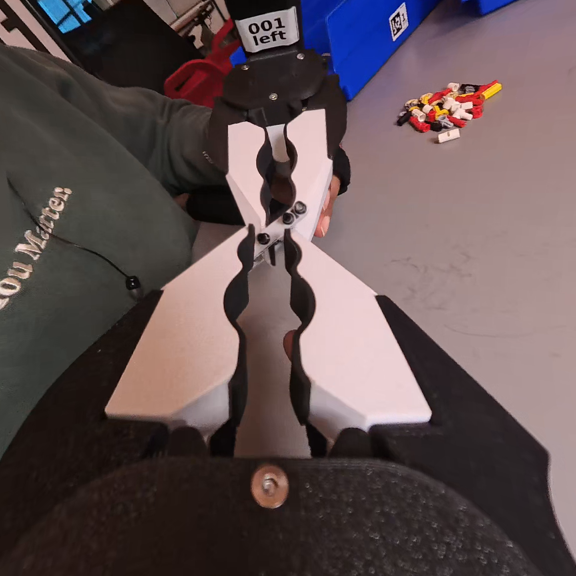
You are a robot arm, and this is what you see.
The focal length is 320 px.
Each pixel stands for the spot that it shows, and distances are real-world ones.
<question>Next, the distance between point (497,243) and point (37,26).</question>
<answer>The actual distance between point (497,243) and point (37,26) is close to 87.3 centimetres.</answer>
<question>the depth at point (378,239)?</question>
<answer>Point (378,239) appears at a camera distance of 25.7 centimetres.</answer>
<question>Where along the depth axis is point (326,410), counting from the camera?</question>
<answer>Point (326,410) has a depth from the camera of 7.3 centimetres.</answer>
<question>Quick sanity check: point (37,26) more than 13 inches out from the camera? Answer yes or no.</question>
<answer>yes</answer>
